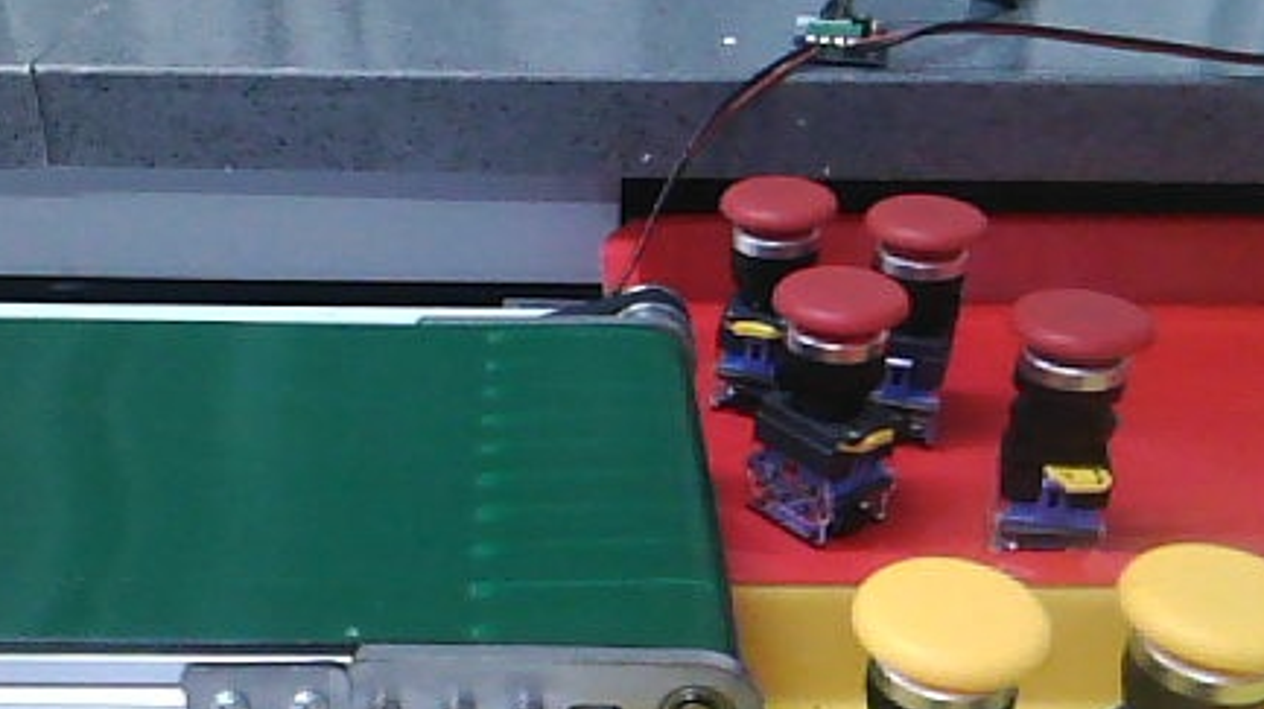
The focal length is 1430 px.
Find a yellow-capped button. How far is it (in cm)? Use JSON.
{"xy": [953, 625], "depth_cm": 28.0}
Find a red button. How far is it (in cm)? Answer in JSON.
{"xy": [1069, 325], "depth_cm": 39.4}
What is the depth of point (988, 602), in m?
0.286
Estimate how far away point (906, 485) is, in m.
0.471
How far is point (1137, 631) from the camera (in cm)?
29.2
